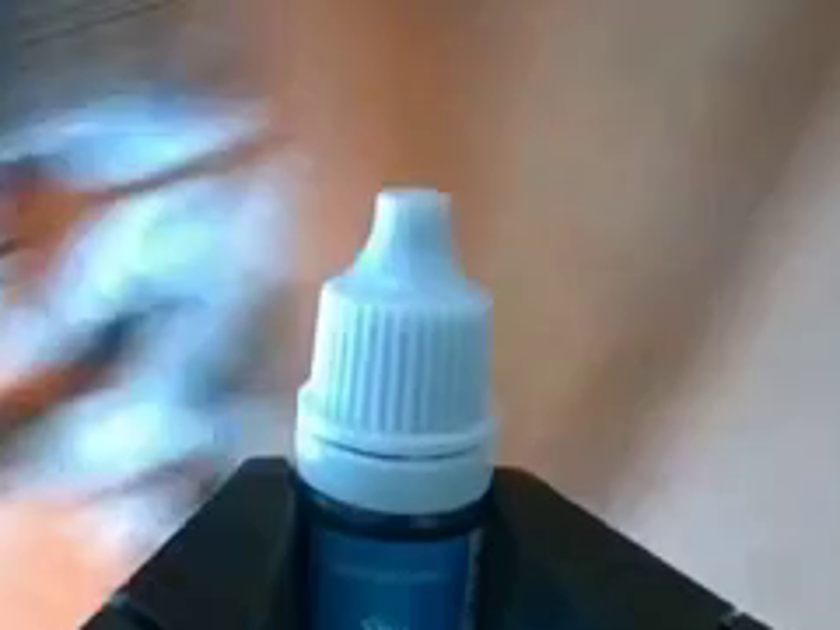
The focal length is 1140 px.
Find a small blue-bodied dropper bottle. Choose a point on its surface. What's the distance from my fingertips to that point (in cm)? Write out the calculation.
Where the fingertips would meet: pixel (409, 528), depth ≈ 11.0 cm
Small blue-bodied dropper bottle: pixel (393, 400), depth ≈ 9.0 cm
Forward = object depth - fingertip depth = 9.0 - 11.0 = -2.0 cm
Right of the fingertips ≈ -0.3 cm
Down from the fingertips ≈ -1.3 cm
Straight-line distance = √(forward² + right² + down²) = √((-2.0)² + (-0.3)² + (-1.3)²) = 2.4 cm
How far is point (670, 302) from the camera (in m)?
0.165
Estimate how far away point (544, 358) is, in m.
0.177
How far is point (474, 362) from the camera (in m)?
0.092
